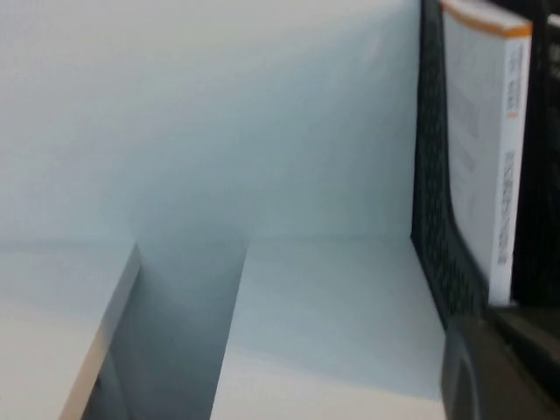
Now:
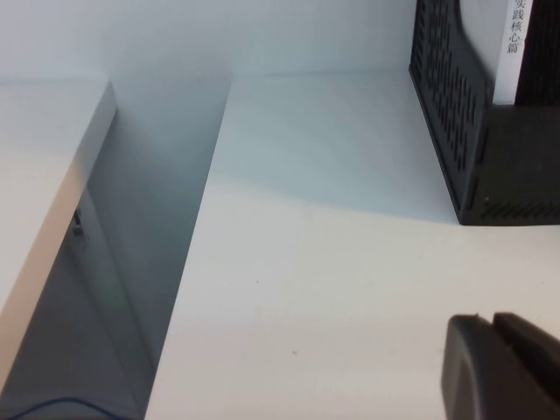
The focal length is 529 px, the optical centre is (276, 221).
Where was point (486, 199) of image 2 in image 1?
hidden
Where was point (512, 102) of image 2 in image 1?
[506, 302]
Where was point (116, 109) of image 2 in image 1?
[140, 267]
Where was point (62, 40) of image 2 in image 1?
[98, 209]
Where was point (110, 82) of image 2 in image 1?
[136, 244]
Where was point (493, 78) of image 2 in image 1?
[487, 282]
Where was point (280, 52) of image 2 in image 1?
[293, 221]
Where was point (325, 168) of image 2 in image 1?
[337, 340]
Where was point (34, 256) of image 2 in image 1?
out of view
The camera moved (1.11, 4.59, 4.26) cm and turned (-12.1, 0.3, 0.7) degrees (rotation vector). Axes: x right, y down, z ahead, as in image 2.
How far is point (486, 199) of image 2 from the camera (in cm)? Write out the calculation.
In image 1: hidden, so can't triangulate
Depth by eye ≈ 35.2 cm
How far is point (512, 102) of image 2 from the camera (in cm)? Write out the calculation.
In image 1: (506, 302)
Lens distortion: small
With the camera's turn undone = (506, 302) rotated by (12.1, -0.3, -0.7) degrees = (501, 187)
Parallax in y = 187 - 102 = 85 px
Pixels from centre = 187 - 221 = -34 px
Depth = (focal length × move down - pixels from centre × move ahead) / parallax = (529 × 4.59 - (-34) × 4.26) / 85 = (2428.11 - (-144.84)) / 85 = 2572.95 / 85 = 30.3 cm
